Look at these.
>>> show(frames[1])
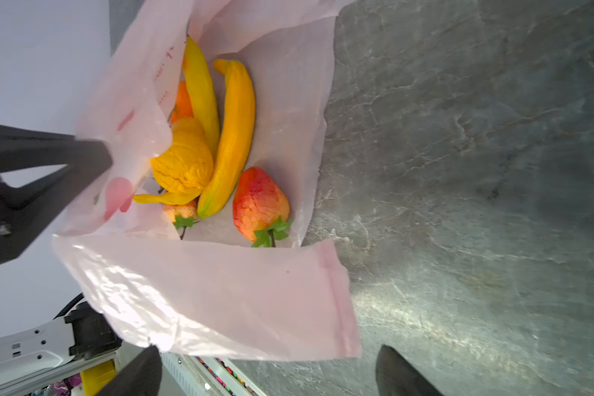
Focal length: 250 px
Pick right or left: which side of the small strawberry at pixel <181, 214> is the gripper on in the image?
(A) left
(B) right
B
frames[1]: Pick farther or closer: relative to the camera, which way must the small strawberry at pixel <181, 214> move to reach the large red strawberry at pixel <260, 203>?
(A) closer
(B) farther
A
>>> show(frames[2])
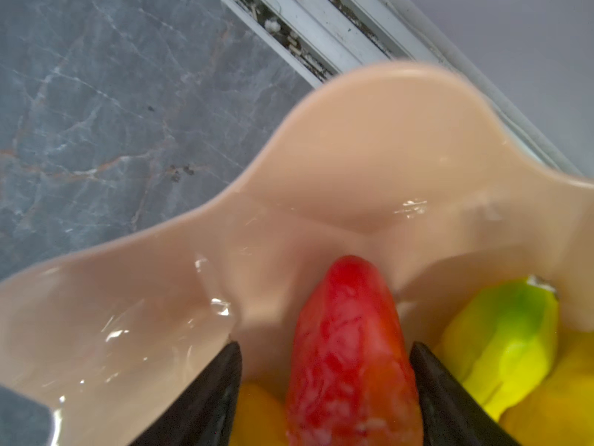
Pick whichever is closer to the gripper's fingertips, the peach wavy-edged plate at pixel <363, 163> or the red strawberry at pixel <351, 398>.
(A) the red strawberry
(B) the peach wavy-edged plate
A
